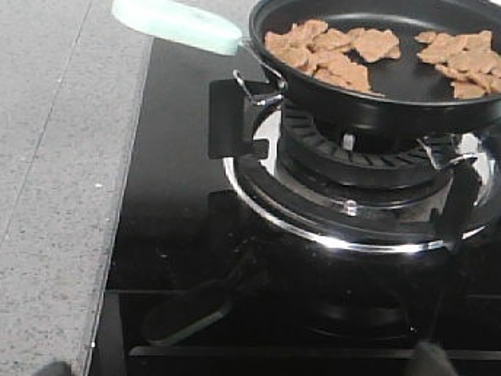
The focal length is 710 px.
### Identify the one closer to the camera: the pale green handle or the meat at pixel x=466, y=60.
The pale green handle.

### Is the breadth of the pale green handle smaller than 0.03 m?
Yes.

### need distance the pale green handle at pixel x=156, y=16 to the black frying pan at pixel x=418, y=107
0.129 m.

